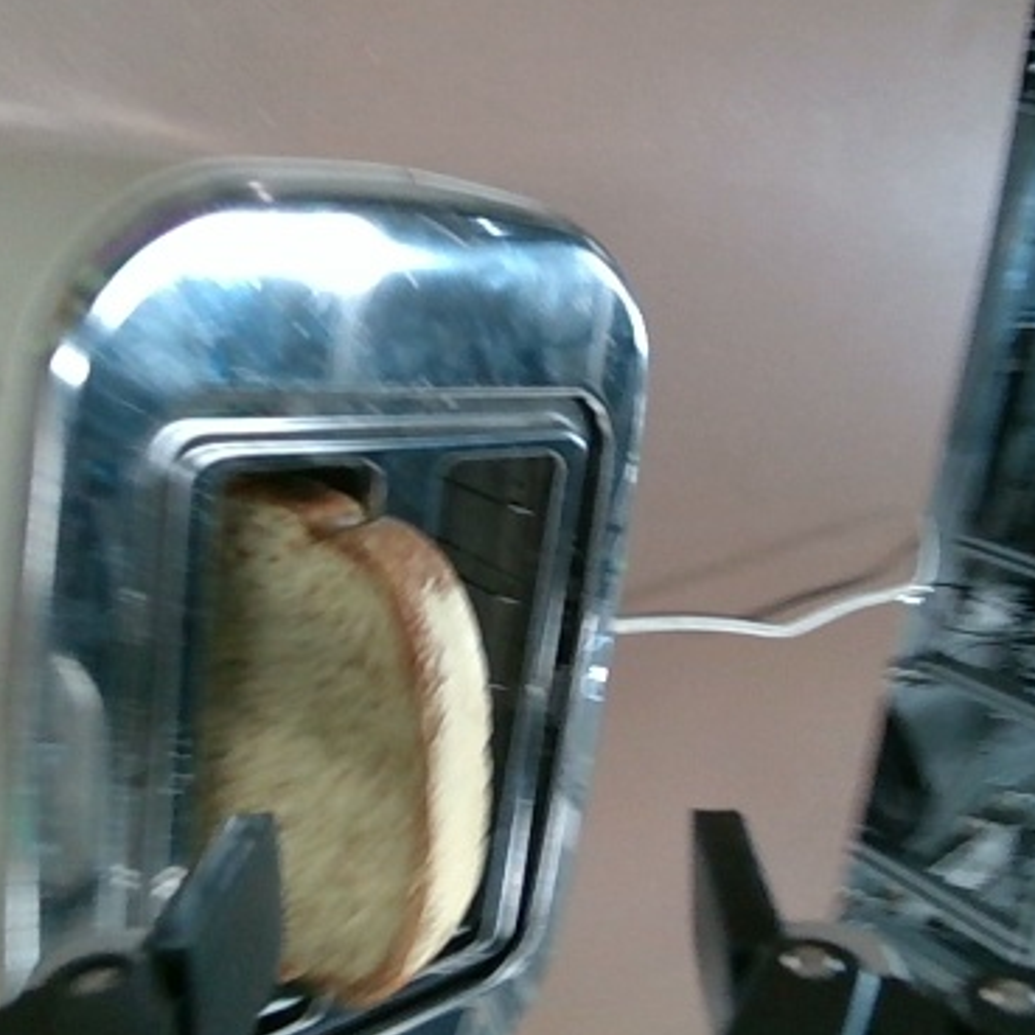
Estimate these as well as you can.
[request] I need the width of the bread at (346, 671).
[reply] ~0.058m
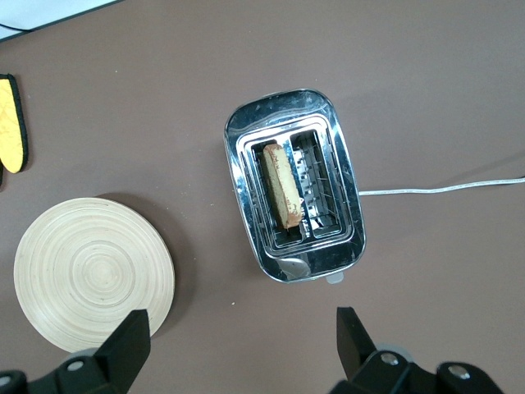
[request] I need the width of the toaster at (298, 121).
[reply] ~0.155m
